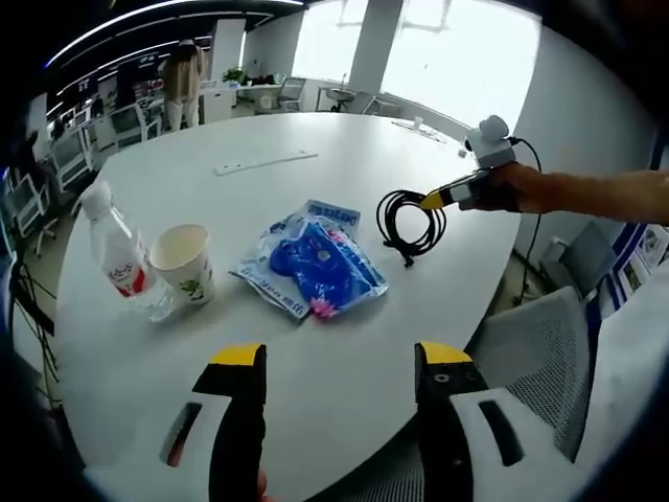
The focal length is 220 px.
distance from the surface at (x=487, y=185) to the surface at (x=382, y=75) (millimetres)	2910
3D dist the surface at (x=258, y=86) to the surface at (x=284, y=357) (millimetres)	3554
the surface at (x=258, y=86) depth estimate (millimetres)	2435
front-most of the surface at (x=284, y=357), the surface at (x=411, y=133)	surface at (x=284, y=357)
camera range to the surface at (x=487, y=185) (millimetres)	255
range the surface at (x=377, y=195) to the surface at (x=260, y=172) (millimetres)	279
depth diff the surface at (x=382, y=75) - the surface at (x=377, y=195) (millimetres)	1692
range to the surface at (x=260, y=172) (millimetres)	475
